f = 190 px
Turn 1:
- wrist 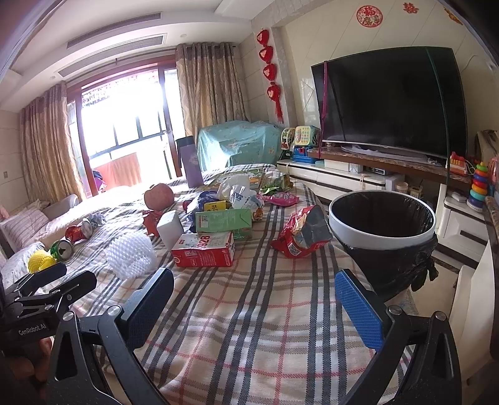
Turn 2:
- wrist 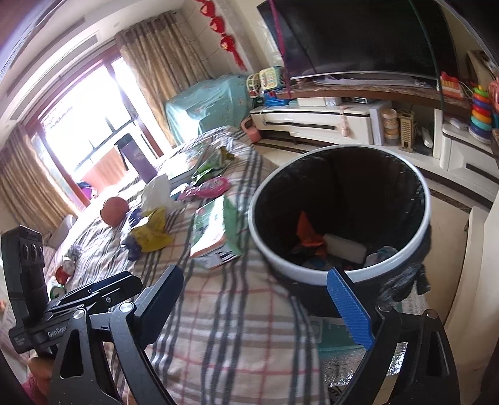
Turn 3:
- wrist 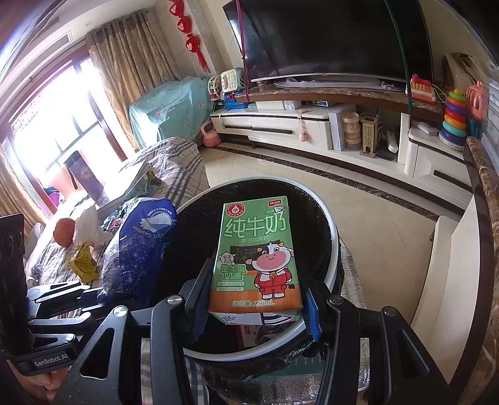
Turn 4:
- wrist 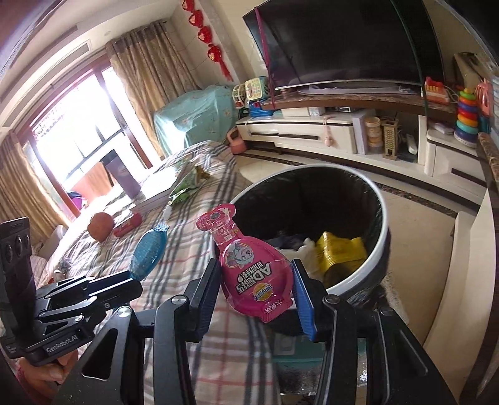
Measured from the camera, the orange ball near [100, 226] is 43.7 centimetres away.
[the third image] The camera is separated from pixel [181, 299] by 7.7 centimetres.
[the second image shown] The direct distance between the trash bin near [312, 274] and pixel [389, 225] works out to 17.4 centimetres.
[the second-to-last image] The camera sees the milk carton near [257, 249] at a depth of 11.1 centimetres.
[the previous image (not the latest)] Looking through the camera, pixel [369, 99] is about 60.7 centimetres away.
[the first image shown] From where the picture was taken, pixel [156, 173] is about 364.1 centimetres away.
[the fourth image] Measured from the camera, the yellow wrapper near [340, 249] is 19.5 centimetres away.
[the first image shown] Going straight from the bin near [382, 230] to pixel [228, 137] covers 202.4 centimetres.
